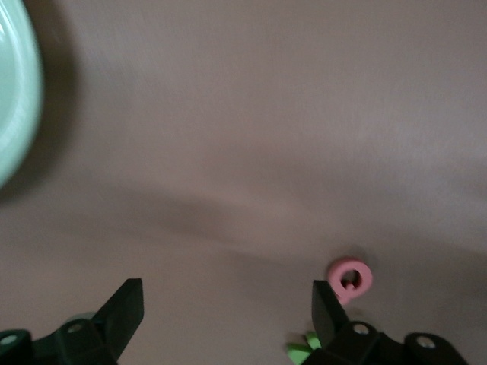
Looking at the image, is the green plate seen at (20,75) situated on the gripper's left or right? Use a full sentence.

Compared with the jaws, the green plate seen at (20,75) is off to the left.

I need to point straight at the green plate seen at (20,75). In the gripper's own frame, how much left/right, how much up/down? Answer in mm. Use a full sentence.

To line the gripper up with the green plate seen at (20,75) in its own frame, it should move 126 millimetres left and 127 millimetres up.

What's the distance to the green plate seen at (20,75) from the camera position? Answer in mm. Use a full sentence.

The camera is separated from the green plate seen at (20,75) by 177 millimetres.

